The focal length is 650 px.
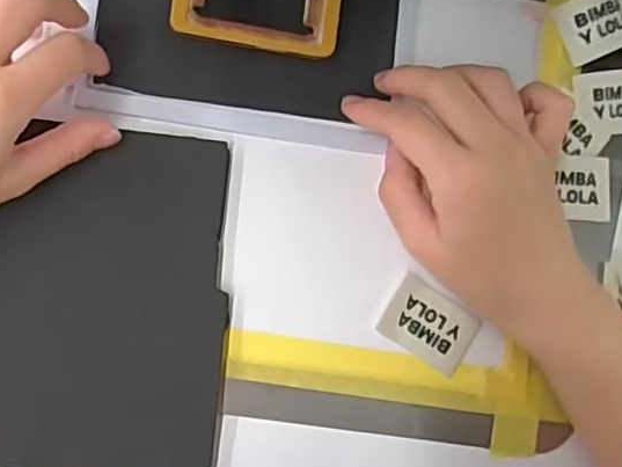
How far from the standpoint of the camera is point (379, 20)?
13.88 inches

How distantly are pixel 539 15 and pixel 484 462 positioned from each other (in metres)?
0.240

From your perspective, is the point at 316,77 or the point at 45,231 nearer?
the point at 45,231

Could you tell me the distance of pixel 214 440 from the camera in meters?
0.313

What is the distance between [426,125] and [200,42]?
11.9cm

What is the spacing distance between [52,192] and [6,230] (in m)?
0.028

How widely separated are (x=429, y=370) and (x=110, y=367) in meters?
0.162

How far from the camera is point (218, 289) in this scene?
319mm

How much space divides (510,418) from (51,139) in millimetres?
270

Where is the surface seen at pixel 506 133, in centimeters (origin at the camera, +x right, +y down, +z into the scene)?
(8.4, -4.3, 30.2)

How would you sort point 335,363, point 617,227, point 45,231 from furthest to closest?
point 617,227
point 335,363
point 45,231

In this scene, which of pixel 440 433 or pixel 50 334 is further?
pixel 440 433

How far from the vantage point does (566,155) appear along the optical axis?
369mm

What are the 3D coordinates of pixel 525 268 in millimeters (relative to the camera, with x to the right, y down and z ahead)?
(94, 16, 308)

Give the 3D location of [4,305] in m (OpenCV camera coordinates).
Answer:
(-0.146, 0.034, 0.293)

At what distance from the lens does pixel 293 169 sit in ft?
1.116

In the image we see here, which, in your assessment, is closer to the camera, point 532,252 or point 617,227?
point 532,252

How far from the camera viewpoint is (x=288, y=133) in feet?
1.118

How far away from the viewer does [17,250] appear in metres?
0.293

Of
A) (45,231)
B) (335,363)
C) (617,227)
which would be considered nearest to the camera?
(45,231)

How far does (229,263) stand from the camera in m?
0.326

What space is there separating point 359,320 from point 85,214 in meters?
0.147

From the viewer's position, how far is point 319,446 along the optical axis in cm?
32.7
